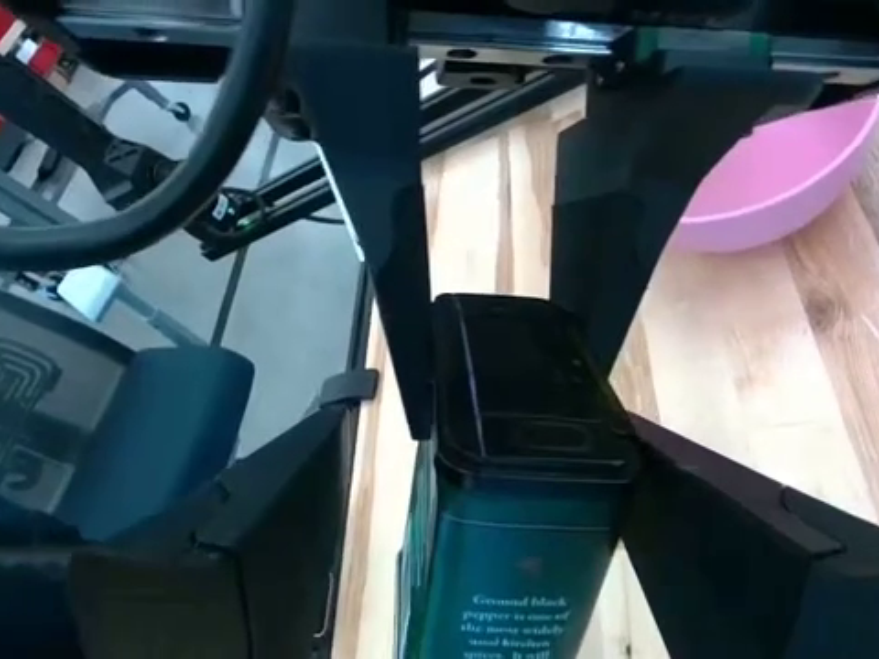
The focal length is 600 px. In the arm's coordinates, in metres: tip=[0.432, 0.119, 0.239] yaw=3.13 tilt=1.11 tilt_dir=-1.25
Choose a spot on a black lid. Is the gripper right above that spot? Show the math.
Black lid: at (524, 392)
Going straight down, the gripper lands at: (481, 434)
Gap right in the picture ≈ 0.013 m
Gap up in the picture ≈ 0.000 m
Picture right, in the arm's axes = (cos(yaw), sin(yaw)) = (cos(3.13), sin(3.13)) = (-1.000, 0.012)
Picture up, in the arm's axes = (-sin(yaw), cos(yaw)) = (-0.012, -1.000)
Move = gap right × picture right + gap up × picture up = 0.013 × (-1.000, 0.012) + 0.000 × (-0.012, -1.000) = (-0.013, 0.000) m
Goal = tip + move = (0.432, 0.119) + (-0.013, 0.000) = (0.419, 0.119) m
Distance to move = √((-0.013)² + 0.000²) = 0.013 m
Lined up (within 0.02 m)? 0.013 < 0.02, so yes
